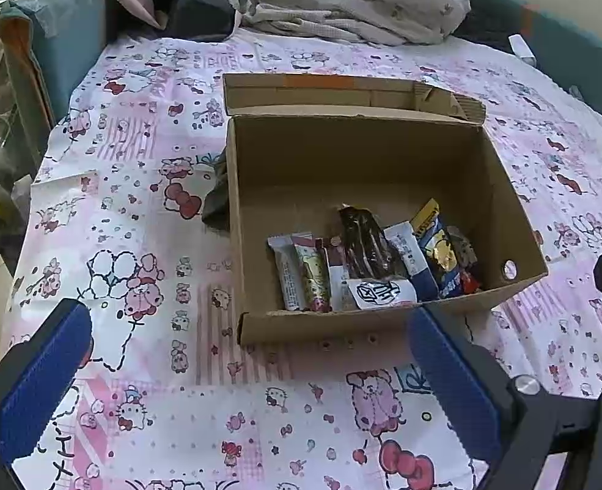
How much extra distance from the camera does the spot at [165, 91] have compared with the spot at [396, 251] (inches)?
8.6
Estimate the camera's range to the spot at [434, 325]. (in inches)
4.0
Give me the range from the camera to the spot at [186, 151]. (in inches)
19.3
What is the depth value of the spot at [55, 26] (inches)?
15.5
